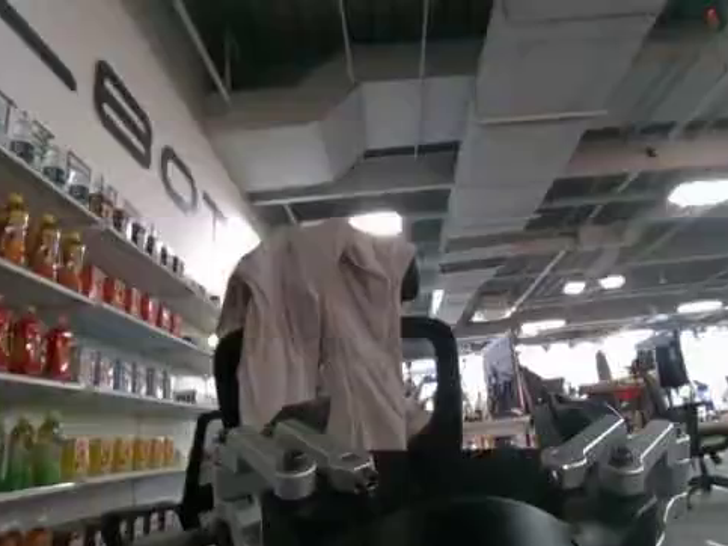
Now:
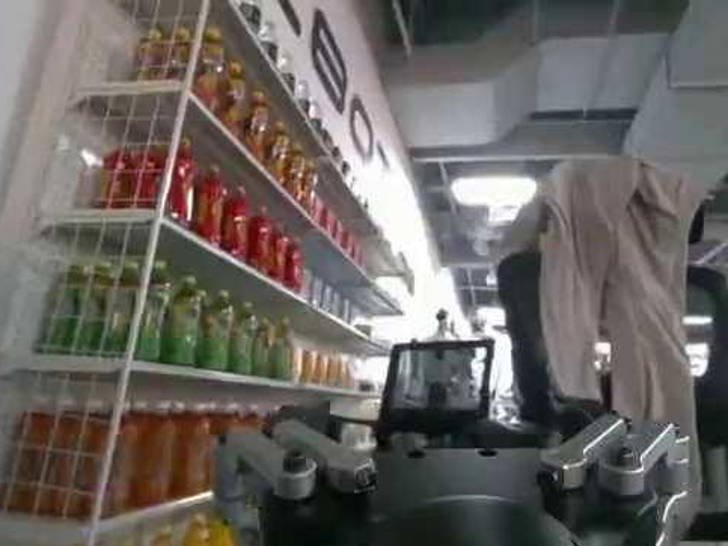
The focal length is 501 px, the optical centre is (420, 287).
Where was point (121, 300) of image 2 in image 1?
out of view
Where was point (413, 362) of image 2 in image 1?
hidden
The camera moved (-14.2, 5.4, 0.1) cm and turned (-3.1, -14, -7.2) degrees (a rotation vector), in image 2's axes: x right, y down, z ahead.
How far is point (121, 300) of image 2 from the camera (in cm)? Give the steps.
Same point in image 1: out of view, so can't triangulate
Depth by eye: about 82.7 cm
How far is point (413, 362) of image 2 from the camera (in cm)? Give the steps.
Same point in image 1: hidden, so can't triangulate
Depth by eye: about 155.0 cm
